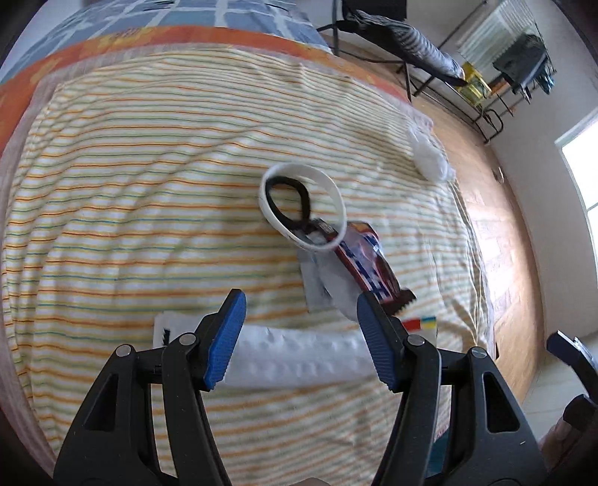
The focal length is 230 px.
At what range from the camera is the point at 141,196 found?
0.401 ft

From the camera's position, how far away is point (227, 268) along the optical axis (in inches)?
5.28

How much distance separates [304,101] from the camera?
219 millimetres

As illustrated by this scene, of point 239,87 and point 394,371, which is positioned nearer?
point 394,371

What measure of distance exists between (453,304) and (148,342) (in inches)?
11.41

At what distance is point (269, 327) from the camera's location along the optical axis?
0.434 ft

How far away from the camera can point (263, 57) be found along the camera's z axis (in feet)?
0.711

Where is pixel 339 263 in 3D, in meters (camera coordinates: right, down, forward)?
(0.026, 0.018, 0.152)

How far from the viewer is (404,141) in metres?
0.279

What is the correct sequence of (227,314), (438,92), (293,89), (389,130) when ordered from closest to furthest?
(227,314), (293,89), (389,130), (438,92)

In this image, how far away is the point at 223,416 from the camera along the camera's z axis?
10.1 centimetres

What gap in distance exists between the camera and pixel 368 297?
0.101 meters

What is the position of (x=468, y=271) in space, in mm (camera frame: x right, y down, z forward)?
(239, 50, 260)

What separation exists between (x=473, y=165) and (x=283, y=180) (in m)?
1.818

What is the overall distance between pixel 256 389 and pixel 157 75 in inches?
10.89

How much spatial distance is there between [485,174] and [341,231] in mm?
2014

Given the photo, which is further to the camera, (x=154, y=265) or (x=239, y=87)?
(x=239, y=87)
